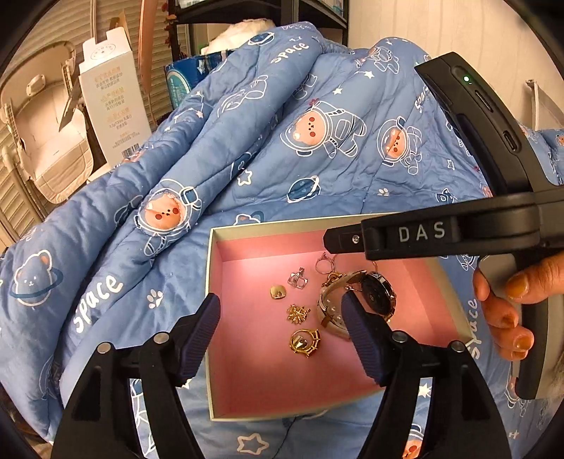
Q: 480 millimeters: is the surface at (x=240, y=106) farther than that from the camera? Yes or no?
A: no
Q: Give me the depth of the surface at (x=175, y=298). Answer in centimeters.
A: 17.7 centimeters
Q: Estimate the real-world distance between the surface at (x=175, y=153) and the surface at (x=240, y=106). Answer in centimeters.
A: 9.7 centimeters
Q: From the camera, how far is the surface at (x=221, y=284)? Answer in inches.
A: 7.6 inches
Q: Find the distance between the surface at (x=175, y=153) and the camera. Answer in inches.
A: 9.0 inches
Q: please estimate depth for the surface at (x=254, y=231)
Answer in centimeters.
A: 18.8 centimeters
